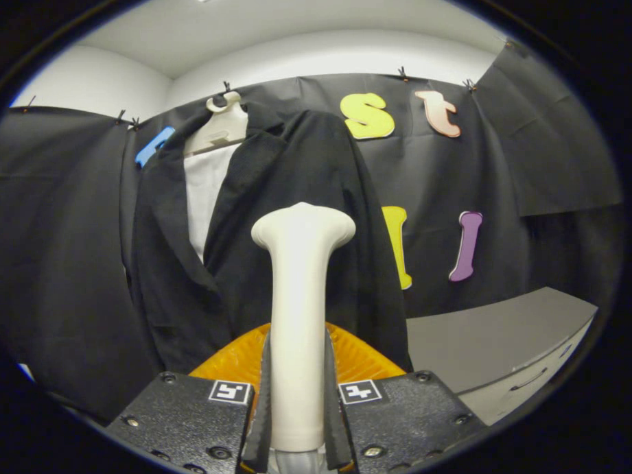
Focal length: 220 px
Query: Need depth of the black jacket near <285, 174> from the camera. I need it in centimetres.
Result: About 27.6 centimetres.
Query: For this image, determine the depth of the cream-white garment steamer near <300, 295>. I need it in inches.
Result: About 5.1 inches.
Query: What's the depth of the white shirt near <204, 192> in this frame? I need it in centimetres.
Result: About 29.3 centimetres.
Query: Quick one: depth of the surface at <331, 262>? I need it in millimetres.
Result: About 267 millimetres.
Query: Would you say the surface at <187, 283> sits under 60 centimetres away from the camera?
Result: Yes.
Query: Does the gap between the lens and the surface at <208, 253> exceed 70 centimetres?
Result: No.
